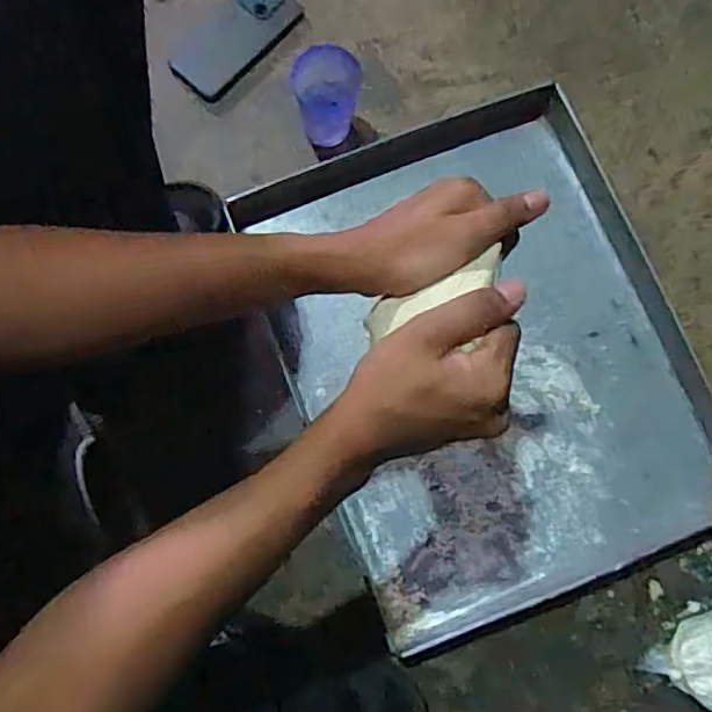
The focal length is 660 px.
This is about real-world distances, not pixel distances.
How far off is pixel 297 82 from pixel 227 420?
39.3cm

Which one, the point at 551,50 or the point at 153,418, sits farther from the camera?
the point at 551,50

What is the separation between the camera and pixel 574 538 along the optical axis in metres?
0.731

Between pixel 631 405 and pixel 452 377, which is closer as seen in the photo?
pixel 452 377

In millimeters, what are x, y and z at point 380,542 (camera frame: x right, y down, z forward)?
(25, 198, 725)

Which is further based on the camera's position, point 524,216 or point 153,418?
point 153,418

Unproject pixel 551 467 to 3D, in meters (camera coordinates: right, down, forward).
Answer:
(0.214, 0.121, 0.745)

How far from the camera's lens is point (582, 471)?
2.444 feet

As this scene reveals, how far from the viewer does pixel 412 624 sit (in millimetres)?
705

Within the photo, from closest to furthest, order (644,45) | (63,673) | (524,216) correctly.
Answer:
(63,673) → (524,216) → (644,45)

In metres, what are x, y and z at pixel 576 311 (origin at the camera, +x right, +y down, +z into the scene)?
(0.251, -0.053, 0.763)

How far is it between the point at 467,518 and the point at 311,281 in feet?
1.372

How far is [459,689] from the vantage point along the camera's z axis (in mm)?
711

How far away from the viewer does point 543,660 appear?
72.5cm

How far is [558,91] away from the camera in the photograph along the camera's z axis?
2.489ft

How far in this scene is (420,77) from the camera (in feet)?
2.648

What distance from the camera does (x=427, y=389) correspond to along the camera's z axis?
37.0 centimetres

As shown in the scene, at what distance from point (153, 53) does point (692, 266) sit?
702 mm

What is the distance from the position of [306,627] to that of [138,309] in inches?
17.53

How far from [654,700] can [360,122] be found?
2.369ft

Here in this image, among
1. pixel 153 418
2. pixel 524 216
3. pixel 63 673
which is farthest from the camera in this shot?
pixel 153 418

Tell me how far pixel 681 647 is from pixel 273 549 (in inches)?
21.04

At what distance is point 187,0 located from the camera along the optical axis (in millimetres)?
815
